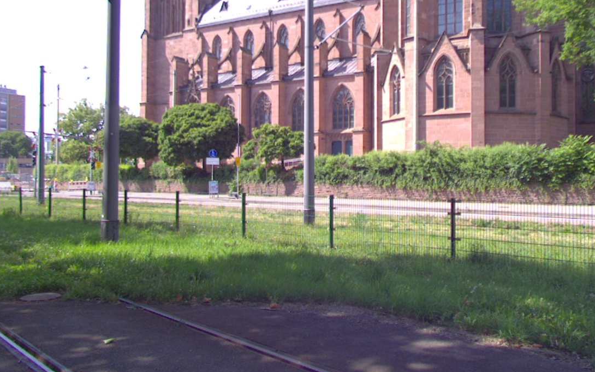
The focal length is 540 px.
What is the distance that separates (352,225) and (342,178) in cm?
1996

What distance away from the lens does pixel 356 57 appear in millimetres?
59308

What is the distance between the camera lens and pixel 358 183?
121ft

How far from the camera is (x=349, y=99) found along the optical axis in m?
55.5

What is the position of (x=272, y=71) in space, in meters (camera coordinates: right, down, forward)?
(-2.61, -12.09, 58.73)

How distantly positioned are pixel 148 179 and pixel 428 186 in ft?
104

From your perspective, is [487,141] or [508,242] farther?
[487,141]

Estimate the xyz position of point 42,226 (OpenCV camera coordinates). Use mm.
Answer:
(-7472, 1152, 16435)

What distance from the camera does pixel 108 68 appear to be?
451 inches

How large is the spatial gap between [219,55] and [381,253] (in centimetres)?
6303

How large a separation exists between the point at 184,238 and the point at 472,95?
30108mm

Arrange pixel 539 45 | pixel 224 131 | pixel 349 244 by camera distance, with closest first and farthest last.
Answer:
pixel 349 244, pixel 539 45, pixel 224 131

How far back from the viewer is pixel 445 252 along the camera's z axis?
10.5 m

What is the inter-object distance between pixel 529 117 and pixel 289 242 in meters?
31.1

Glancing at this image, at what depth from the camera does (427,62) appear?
4014 centimetres

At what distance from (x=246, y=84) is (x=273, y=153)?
22.6 meters

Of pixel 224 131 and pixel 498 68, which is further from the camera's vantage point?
pixel 224 131

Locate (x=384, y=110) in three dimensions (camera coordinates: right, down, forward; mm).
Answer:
(7086, -5989, 44002)

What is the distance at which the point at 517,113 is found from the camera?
3788cm

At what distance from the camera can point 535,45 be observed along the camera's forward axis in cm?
3802

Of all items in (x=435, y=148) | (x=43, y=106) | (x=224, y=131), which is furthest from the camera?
(x=224, y=131)

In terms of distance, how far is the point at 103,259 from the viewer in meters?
9.63

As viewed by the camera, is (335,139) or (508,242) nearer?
(508,242)
